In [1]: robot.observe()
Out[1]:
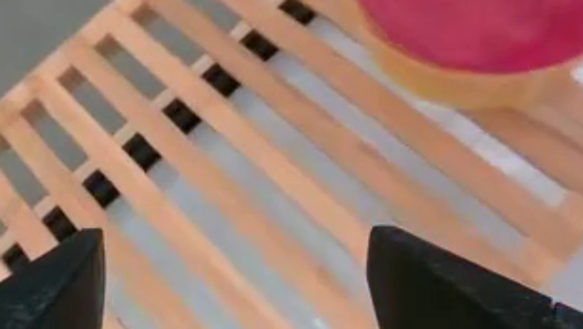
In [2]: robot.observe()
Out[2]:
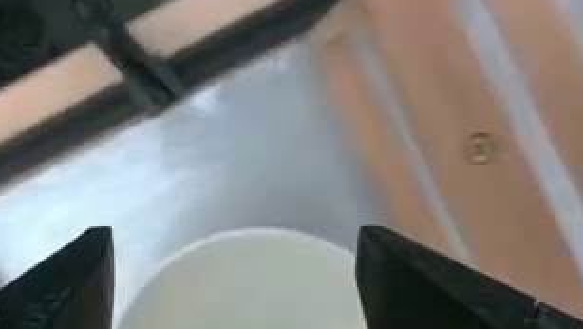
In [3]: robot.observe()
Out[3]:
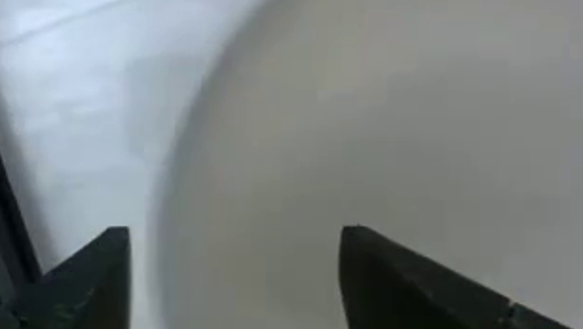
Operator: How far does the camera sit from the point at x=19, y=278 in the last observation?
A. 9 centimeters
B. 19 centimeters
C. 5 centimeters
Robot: B. 19 centimeters
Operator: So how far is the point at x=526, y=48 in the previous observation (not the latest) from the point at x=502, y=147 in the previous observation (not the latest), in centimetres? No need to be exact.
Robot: 3 centimeters
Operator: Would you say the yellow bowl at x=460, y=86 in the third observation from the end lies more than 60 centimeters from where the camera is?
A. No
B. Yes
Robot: A. No
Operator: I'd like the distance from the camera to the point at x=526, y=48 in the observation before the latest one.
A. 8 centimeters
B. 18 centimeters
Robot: B. 18 centimeters
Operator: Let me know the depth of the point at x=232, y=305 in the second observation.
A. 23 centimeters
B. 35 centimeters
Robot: B. 35 centimeters
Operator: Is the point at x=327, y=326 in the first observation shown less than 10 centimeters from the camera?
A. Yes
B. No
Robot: B. No
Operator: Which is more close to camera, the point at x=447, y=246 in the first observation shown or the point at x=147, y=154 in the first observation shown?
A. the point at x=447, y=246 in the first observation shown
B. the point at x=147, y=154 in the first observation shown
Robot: A. the point at x=447, y=246 in the first observation shown
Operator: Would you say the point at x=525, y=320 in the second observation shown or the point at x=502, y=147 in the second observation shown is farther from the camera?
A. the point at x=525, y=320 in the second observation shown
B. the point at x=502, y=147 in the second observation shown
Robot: B. the point at x=502, y=147 in the second observation shown
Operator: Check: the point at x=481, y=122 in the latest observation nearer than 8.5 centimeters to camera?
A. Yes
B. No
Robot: B. No
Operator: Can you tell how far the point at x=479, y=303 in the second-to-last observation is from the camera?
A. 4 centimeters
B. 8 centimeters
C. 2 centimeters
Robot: B. 8 centimeters
